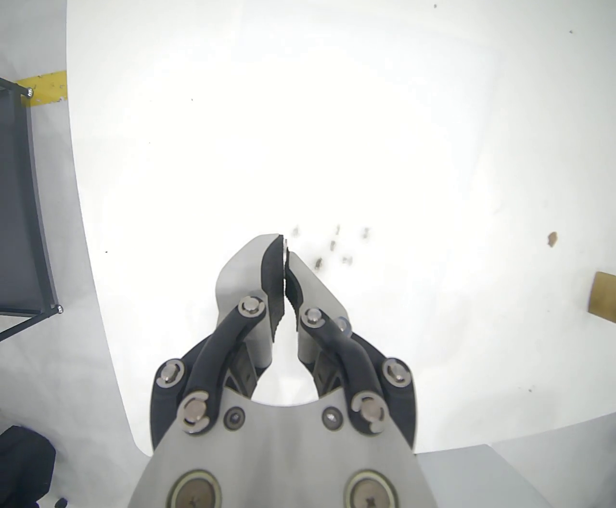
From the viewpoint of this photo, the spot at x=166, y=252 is 0.187 m away.
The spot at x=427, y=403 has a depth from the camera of 0.230 m.
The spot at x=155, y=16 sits 0.151 m from the camera.
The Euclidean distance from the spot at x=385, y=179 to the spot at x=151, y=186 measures 0.185 m.
